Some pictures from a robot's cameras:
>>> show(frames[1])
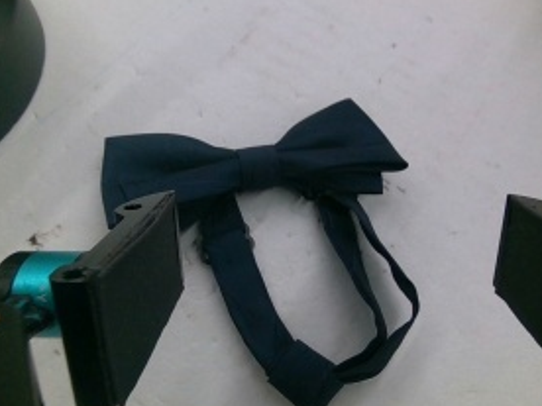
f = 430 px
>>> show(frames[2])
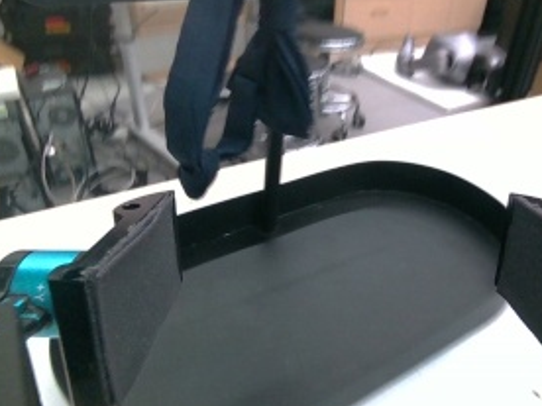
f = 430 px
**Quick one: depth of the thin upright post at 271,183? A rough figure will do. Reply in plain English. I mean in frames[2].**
From the lens, the thin upright post at 271,183 is about 29 cm away.

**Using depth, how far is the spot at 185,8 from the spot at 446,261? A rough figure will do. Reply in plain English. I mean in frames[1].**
The spot at 185,8 and the spot at 446,261 are 18 cm apart.

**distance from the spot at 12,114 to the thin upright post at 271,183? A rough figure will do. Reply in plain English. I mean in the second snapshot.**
Between the spot at 12,114 and the thin upright post at 271,183, the distance is 121 cm.

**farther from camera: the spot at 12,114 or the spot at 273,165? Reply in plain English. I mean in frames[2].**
Measured from the camera, the farther of the spot at 12,114 and the spot at 273,165 is the spot at 12,114.

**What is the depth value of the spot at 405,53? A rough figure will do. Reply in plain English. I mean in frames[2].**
The depth of the spot at 405,53 is 255 cm.

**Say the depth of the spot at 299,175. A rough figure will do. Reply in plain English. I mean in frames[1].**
From where the picture was taken, the spot at 299,175 is about 17 cm away.

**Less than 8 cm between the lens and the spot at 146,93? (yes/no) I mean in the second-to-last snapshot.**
no

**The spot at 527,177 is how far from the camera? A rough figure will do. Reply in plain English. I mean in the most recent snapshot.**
The estimated depth of the spot at 527,177 from the camera is 39 cm.

